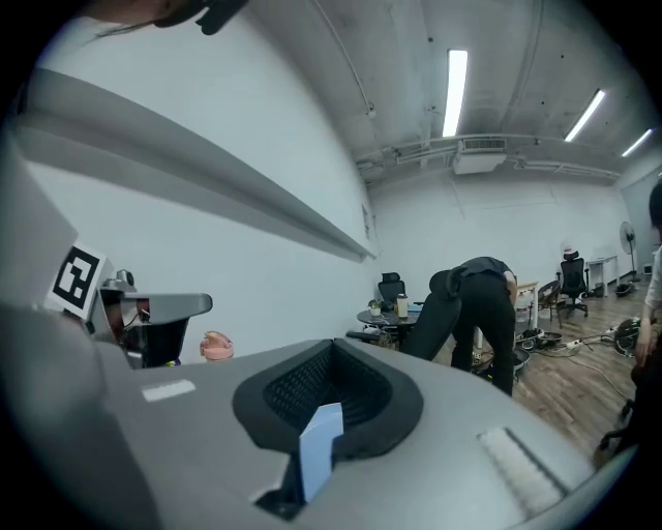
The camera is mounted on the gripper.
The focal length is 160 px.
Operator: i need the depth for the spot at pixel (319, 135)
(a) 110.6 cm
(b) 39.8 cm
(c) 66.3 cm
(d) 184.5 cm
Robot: (a)
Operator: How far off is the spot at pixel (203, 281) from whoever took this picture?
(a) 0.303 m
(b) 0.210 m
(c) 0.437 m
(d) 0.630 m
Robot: (c)
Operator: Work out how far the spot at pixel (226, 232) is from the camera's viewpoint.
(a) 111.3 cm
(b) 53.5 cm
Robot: (b)
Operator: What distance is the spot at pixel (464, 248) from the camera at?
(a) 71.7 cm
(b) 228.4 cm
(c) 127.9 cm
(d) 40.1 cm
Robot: (b)
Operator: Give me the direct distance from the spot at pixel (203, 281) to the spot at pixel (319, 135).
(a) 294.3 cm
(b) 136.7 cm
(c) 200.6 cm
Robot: (b)
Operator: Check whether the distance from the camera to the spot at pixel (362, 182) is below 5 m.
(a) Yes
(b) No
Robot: (a)
